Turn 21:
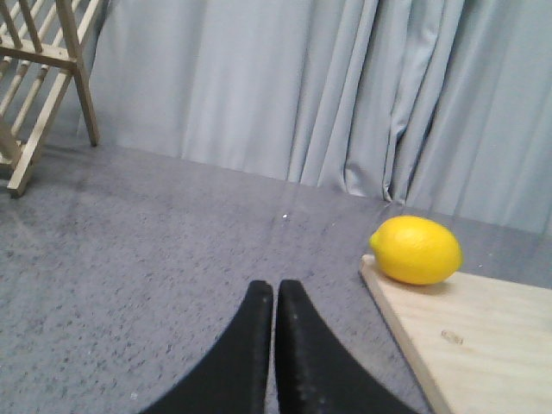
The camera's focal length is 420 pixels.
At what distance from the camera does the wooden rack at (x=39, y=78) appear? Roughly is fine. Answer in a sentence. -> The camera depth at the wooden rack at (x=39, y=78) is 542mm.
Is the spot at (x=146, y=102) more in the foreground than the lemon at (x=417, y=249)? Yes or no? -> no
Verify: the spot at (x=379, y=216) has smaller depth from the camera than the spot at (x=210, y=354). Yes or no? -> no
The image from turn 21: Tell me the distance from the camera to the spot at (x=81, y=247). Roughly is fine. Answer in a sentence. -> Measured from the camera, the spot at (x=81, y=247) is 387mm away.
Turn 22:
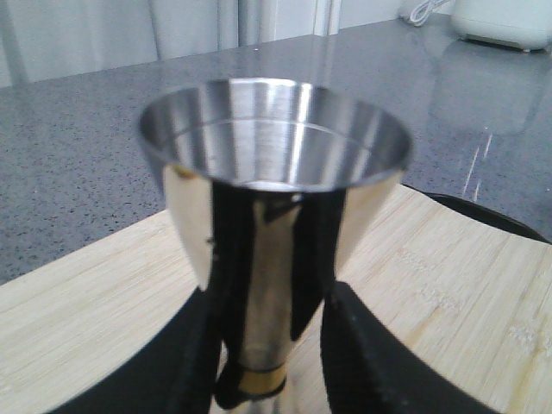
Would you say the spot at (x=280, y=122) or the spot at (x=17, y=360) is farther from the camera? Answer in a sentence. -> Comparing the spot at (x=17, y=360) and the spot at (x=280, y=122), the more distant object is the spot at (x=17, y=360).
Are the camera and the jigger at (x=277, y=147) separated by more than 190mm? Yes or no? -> no
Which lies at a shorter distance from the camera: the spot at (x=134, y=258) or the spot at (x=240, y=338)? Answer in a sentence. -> Of the spot at (x=134, y=258) and the spot at (x=240, y=338), the shallower in depth is the spot at (x=240, y=338).
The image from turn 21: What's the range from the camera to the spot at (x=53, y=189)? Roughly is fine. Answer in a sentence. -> The image puts the spot at (x=53, y=189) at a depth of 503mm.
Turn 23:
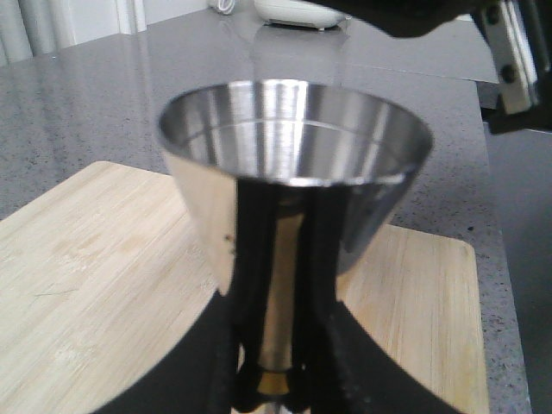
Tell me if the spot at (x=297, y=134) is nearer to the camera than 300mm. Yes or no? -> yes
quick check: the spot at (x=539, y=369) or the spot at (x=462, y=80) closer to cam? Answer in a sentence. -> When the spot at (x=539, y=369) and the spot at (x=462, y=80) are compared by distance to the camera, the closer is the spot at (x=539, y=369).
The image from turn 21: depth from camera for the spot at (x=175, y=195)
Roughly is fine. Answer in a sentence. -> The camera's distance to the spot at (x=175, y=195) comes out to 578mm.
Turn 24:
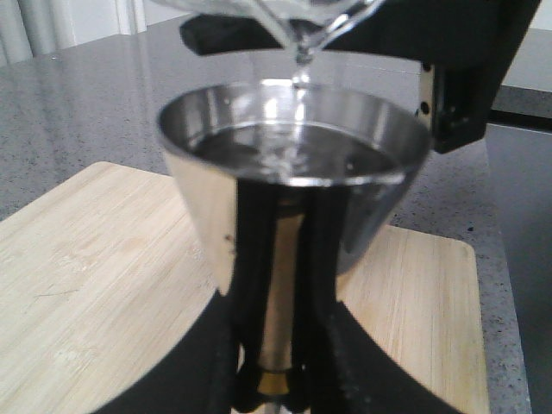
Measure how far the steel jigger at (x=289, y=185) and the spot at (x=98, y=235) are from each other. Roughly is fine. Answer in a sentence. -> The segment joining the steel jigger at (x=289, y=185) and the spot at (x=98, y=235) has a length of 220mm.
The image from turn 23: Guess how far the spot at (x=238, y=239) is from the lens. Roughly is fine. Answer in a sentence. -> The image puts the spot at (x=238, y=239) at a depth of 72mm.
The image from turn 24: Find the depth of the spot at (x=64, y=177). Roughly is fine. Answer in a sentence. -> The camera's distance to the spot at (x=64, y=177) comes out to 347mm.
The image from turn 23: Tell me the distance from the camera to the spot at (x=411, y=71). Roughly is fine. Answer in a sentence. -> Along the camera's viewing axis, the spot at (x=411, y=71) is 670mm out.
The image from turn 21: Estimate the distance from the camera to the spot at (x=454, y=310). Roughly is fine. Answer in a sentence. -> The camera sees the spot at (x=454, y=310) at a depth of 390mm.
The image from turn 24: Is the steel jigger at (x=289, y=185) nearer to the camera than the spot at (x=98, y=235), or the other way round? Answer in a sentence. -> Comparing how far the spot at (x=98, y=235) and the steel jigger at (x=289, y=185) are from the camera, the nearer is the steel jigger at (x=289, y=185).
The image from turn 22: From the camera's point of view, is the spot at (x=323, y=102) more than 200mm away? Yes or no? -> no
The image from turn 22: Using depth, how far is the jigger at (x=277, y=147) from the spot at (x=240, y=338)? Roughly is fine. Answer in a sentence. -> A straight line from the jigger at (x=277, y=147) to the spot at (x=240, y=338) would be 48mm long.
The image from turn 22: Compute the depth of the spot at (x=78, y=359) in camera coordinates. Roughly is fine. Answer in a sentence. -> Looking through the camera, the spot at (x=78, y=359) is about 161mm away.
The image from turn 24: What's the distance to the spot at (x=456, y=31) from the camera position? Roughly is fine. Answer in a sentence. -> From the lens, the spot at (x=456, y=31) is about 109mm away.
